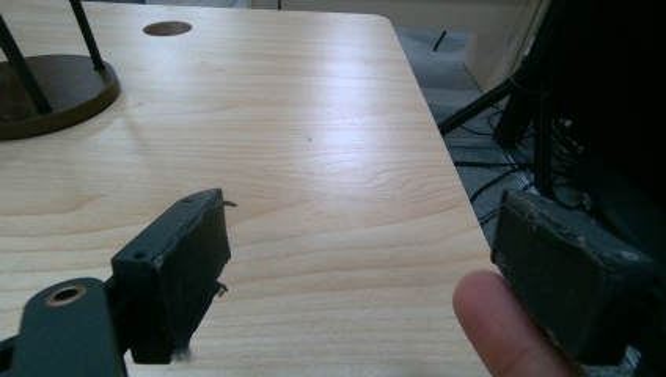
how about the surface at (204, 289), is it farther than 6 inches from the camera
No.
Give me the range from the camera to the surface at (357, 73). Use inches. A rough figure will do. Number only.
12
need distance the surface at (182, 300) to the surface at (586, 200)
Use inches. A rough figure will do. Number only.
53
Now find how far the surface at (357, 73) is from the surface at (165, 35). Use inches. A rough figure will do. Number only.
8
does the surface at (165, 35) exceed 30 inches in distance from the camera
No.
what is the distance from camera to the surface at (305, 173) minus the distance to the surface at (182, 300)
Use inches. A rough figure will do. Number only.
5
